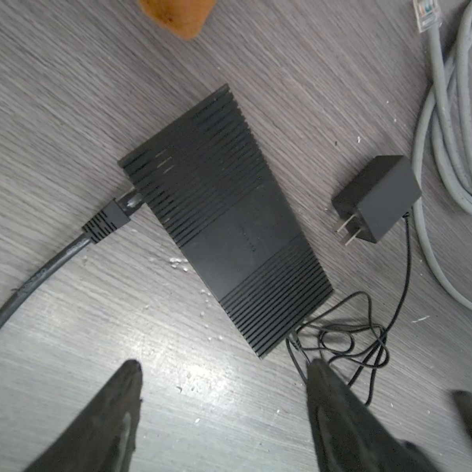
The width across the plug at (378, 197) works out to 39 mm.
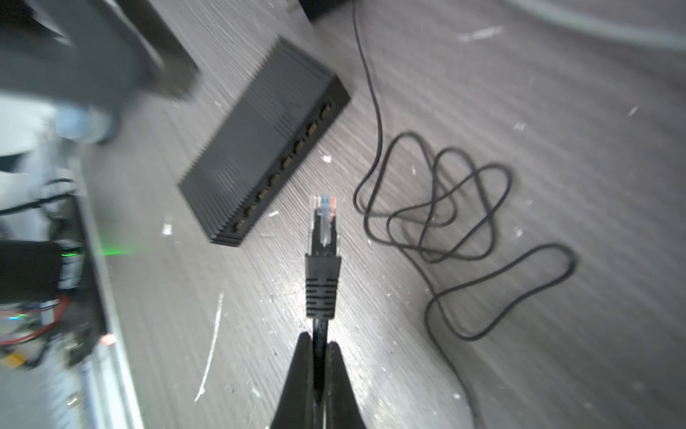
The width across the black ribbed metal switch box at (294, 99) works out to 67 mm.
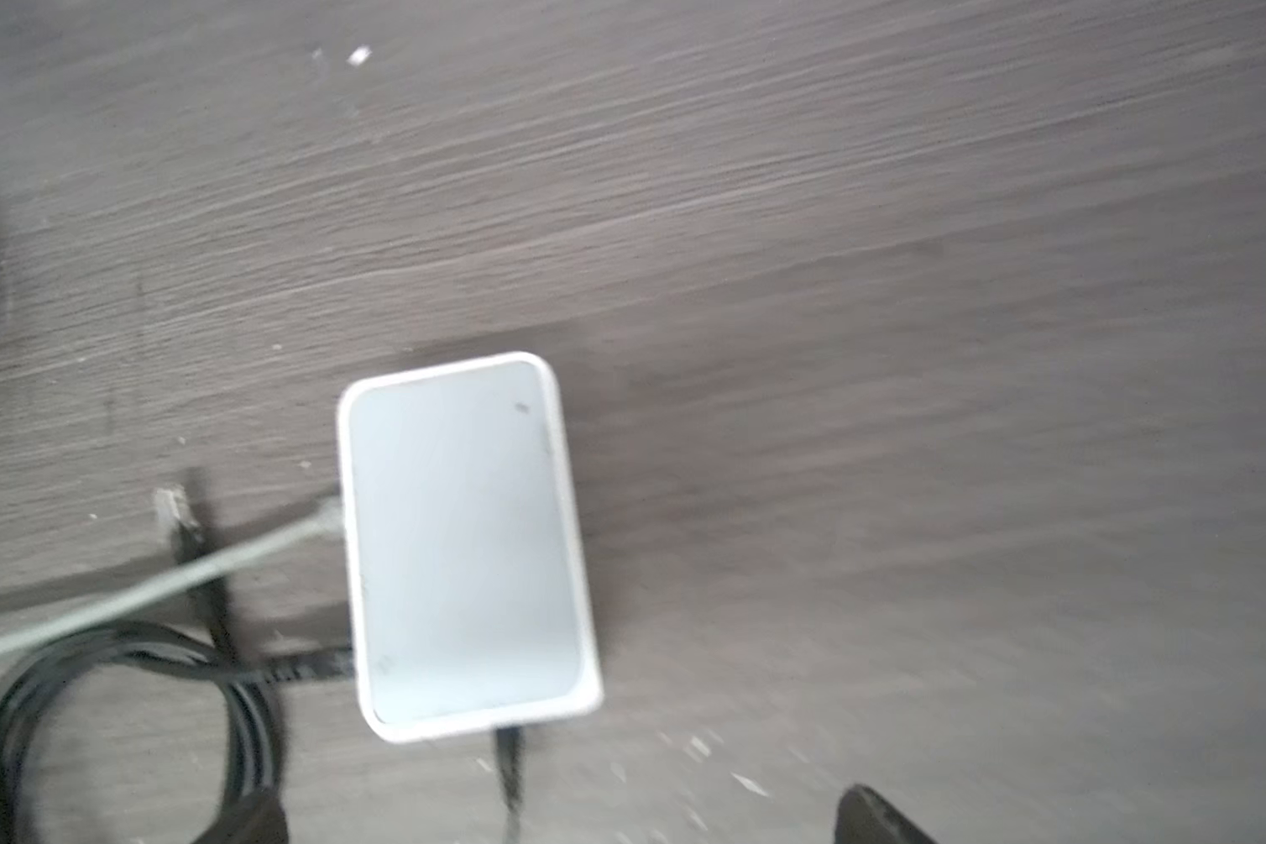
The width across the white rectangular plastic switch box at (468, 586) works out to 72 mm.
